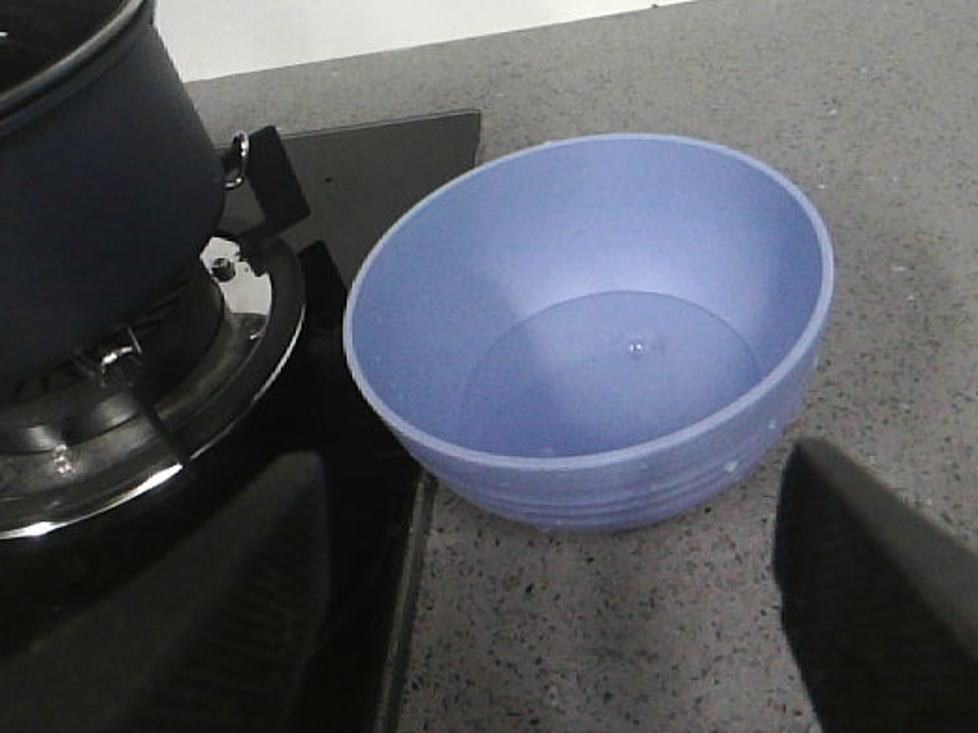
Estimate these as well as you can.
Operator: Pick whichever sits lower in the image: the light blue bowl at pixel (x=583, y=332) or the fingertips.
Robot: the fingertips
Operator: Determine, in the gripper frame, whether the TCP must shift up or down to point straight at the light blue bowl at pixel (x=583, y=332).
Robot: down
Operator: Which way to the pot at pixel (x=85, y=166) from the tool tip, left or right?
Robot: left
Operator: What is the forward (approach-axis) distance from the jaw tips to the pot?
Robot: about 176mm
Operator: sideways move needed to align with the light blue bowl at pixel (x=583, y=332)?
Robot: 11mm to the right
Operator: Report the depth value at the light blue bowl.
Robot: about 348mm
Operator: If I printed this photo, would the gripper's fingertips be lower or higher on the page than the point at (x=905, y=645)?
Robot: higher
